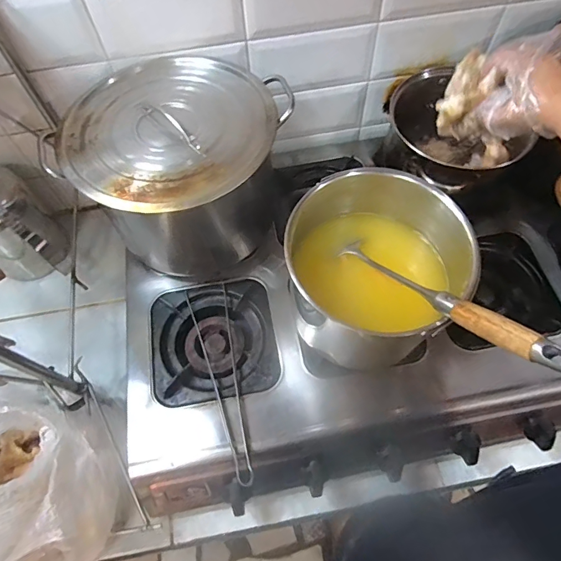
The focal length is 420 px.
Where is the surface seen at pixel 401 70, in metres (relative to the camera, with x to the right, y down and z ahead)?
(0.200, -0.348, 0.695)

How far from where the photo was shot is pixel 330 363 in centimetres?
57.5

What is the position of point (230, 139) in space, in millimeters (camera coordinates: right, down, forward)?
(-64, -179, 536)

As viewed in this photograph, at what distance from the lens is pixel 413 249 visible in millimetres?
583

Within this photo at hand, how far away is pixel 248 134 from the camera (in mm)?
536

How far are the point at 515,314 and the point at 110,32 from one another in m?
0.710

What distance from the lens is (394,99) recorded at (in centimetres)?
65.5

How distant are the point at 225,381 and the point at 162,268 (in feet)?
0.665

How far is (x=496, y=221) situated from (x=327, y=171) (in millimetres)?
297

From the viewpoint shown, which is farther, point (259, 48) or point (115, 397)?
point (115, 397)

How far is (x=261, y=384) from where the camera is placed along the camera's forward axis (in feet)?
1.940

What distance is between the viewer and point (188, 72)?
0.563 meters

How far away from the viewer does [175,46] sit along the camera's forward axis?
0.602m

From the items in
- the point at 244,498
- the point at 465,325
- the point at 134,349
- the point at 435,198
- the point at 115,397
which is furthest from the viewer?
the point at 115,397

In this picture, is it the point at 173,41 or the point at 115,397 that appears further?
the point at 115,397

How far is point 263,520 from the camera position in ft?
1.992

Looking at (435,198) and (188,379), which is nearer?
(435,198)

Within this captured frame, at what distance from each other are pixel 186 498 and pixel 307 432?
18.6 centimetres

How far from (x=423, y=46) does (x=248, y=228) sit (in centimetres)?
40.3

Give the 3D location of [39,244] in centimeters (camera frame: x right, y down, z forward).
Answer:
(-37.8, -5.6, 65.8)

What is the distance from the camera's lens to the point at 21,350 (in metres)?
0.727

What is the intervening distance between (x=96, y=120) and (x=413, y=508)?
0.662 metres

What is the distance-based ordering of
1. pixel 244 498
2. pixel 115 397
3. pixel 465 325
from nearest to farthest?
pixel 465 325, pixel 244 498, pixel 115 397
